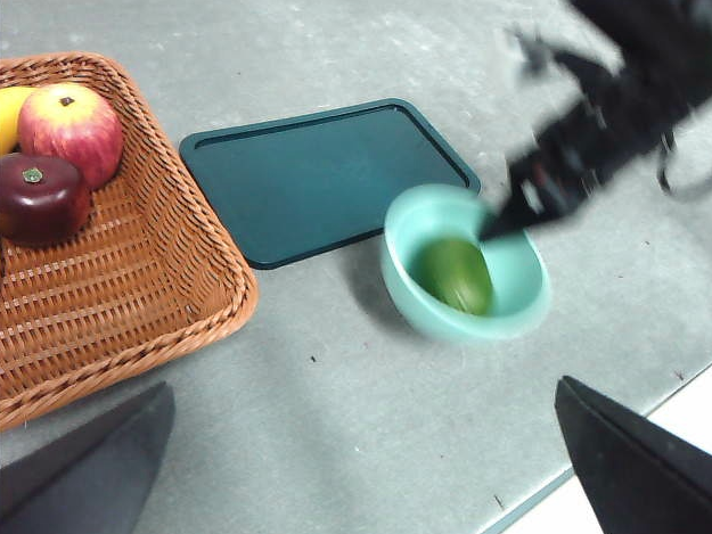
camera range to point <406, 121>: 57.7 centimeters
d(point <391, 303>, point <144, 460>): 32.6 centimeters
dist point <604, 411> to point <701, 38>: 28.4 centimeters
